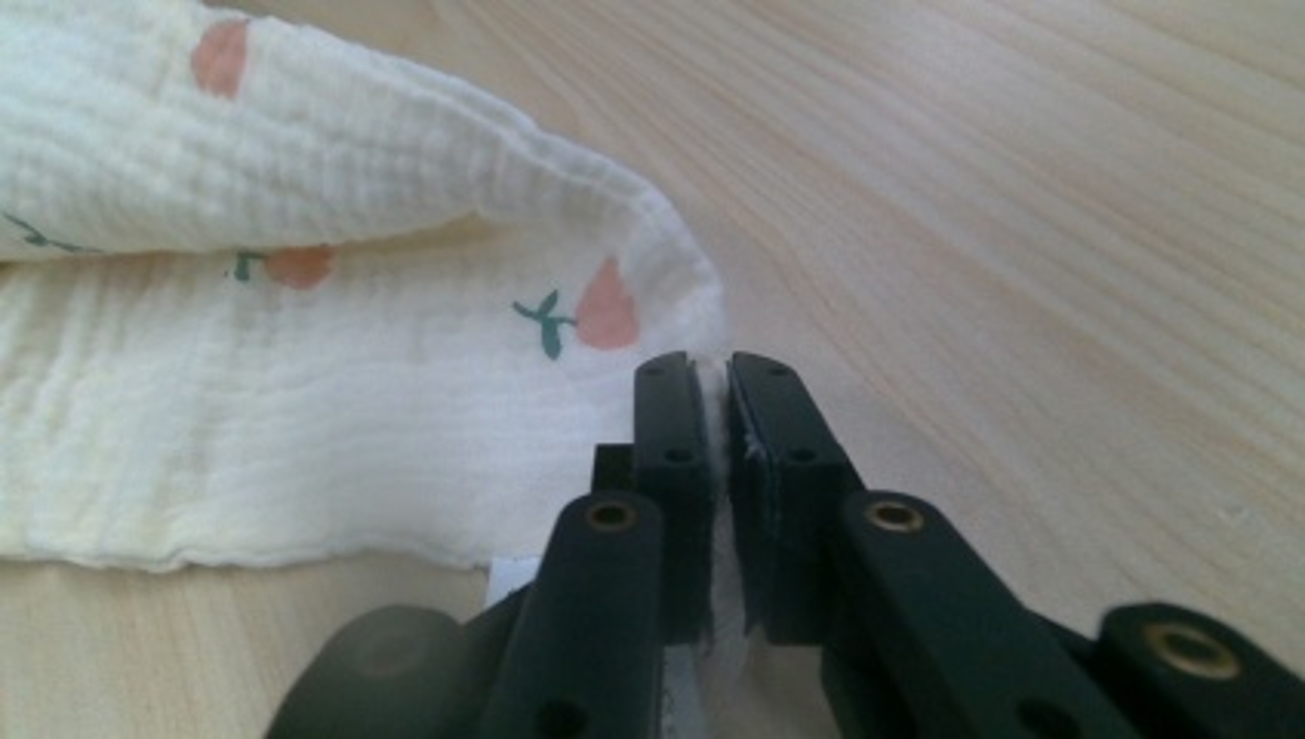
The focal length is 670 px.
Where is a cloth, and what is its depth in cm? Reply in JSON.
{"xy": [346, 290], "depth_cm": 13.0}
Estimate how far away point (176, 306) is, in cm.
13.7
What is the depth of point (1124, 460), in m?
0.101
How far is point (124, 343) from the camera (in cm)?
13.5
